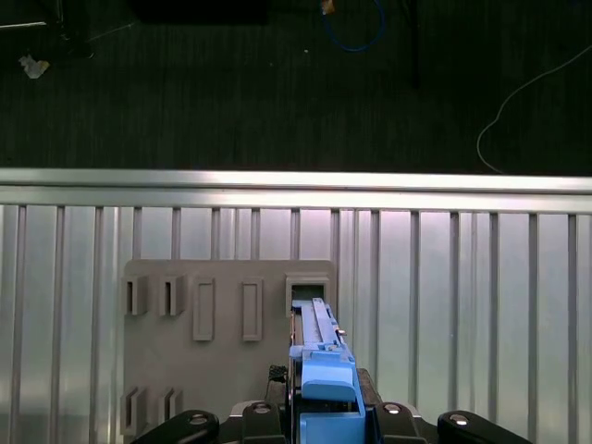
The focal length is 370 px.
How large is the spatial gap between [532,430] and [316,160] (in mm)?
946

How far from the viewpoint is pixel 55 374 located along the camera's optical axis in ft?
1.190

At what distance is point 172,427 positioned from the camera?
0.095 meters

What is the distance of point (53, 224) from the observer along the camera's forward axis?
0.365 m

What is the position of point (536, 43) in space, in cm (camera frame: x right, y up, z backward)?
(80.4, 61.3, -121.3)

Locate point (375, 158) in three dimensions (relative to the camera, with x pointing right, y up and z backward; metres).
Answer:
(0.257, 0.222, -1.195)

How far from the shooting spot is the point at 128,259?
36.4 centimetres

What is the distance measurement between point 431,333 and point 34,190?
1.395ft

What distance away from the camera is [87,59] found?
1.200 metres

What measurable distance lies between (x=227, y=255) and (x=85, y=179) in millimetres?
163

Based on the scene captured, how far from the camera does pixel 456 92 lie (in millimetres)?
1203

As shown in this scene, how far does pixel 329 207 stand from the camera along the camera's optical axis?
36.8 centimetres

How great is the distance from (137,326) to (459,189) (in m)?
0.347

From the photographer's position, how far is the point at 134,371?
356 mm

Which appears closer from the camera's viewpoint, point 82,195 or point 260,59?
point 82,195

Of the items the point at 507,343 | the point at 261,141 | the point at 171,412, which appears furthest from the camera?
the point at 261,141

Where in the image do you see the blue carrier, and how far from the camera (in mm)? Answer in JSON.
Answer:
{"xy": [324, 379], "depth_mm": 111}

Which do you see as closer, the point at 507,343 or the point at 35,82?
the point at 507,343
